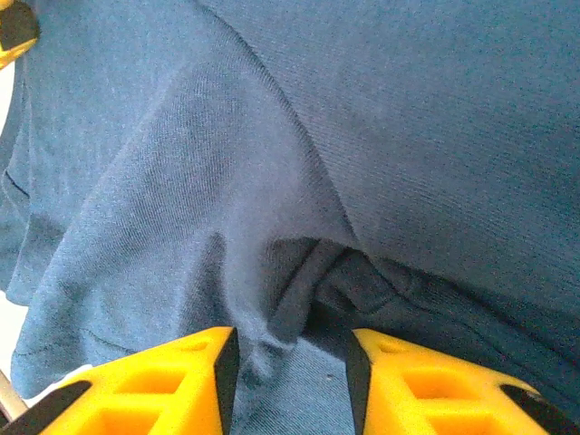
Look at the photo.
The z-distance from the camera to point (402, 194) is 0.075 metres.
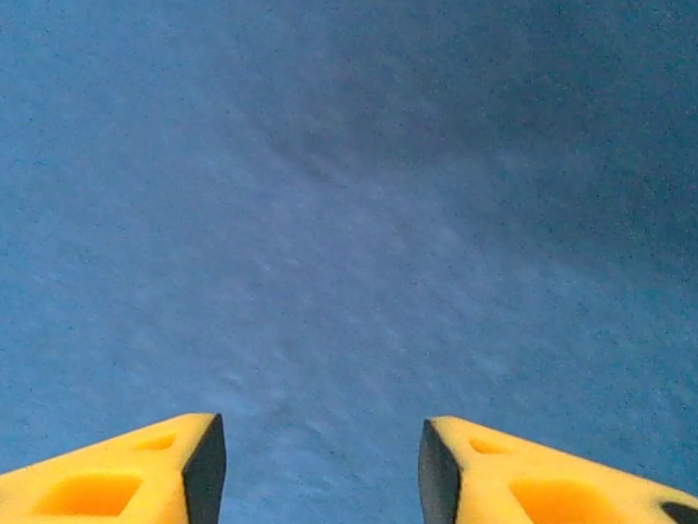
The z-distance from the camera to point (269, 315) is 0.167 metres.
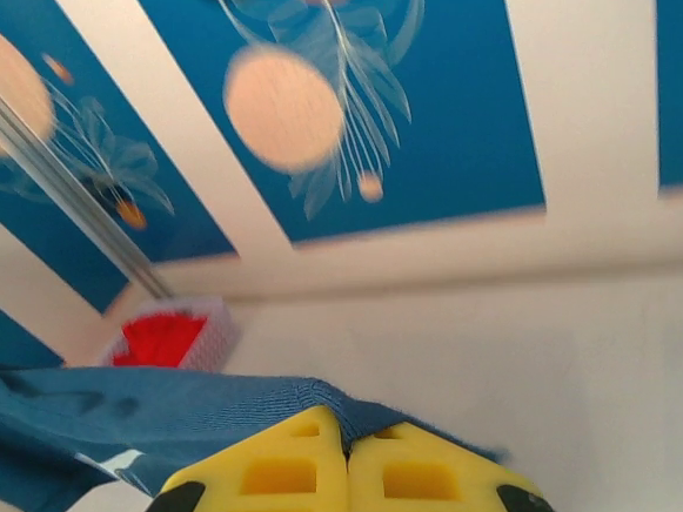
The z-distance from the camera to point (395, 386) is 0.656 metres.
